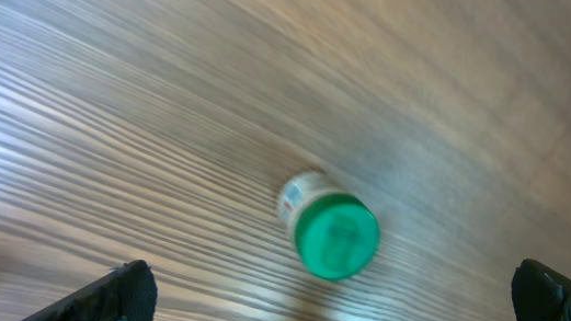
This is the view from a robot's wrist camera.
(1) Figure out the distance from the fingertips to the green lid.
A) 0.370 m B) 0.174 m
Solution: B
